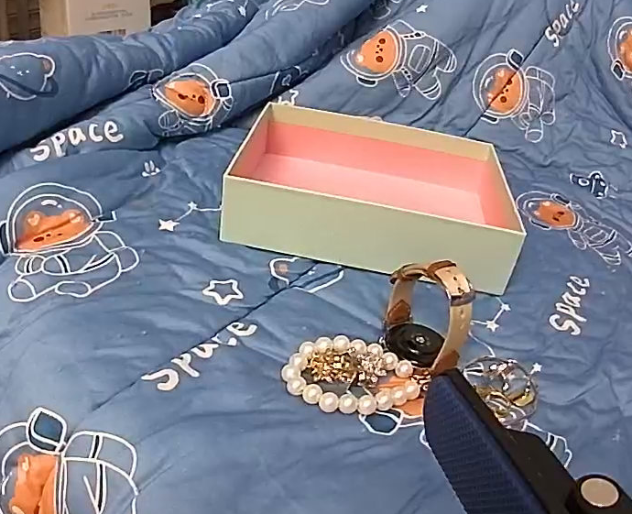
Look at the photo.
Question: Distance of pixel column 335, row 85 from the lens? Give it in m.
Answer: Roughly 0.533 meters.

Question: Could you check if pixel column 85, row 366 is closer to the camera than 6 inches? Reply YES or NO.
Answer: NO.

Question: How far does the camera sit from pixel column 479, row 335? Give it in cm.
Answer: Roughly 33.3 centimeters.

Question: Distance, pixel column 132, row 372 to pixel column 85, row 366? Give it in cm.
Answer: Roughly 2.4 centimeters.

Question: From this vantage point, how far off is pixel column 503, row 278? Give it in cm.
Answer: Roughly 36.1 centimeters.

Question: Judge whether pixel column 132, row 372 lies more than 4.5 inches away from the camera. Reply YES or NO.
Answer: YES.

